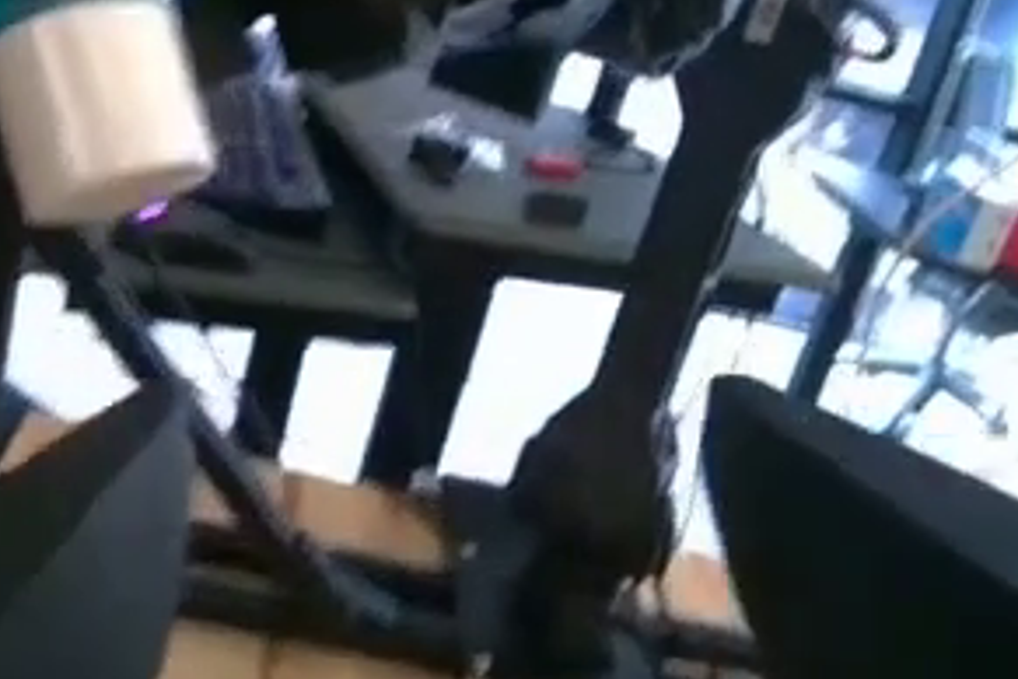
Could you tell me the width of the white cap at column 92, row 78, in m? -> about 0.021 metres
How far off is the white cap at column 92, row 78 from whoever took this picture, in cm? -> about 12.0 centimetres
